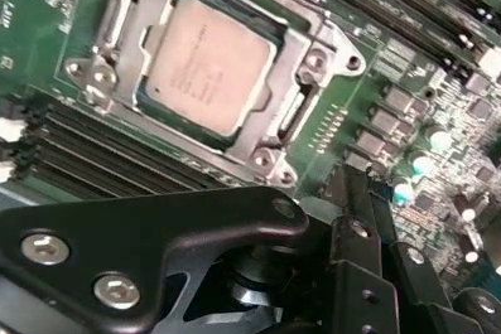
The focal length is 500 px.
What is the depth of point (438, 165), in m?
0.212
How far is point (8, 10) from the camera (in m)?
0.187
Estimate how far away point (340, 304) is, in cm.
8.7
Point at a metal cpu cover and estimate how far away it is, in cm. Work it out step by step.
Pixel: (250, 88)
Edges: (107, 11), (313, 109)
Apparent size = √((313 - 107)² + (109 - 11)²) = 228 px
Real size ≈ 8.3 cm
Depth = focal length × real size / apparent size = 500 × 8.3 / 228 = 18.2 cm
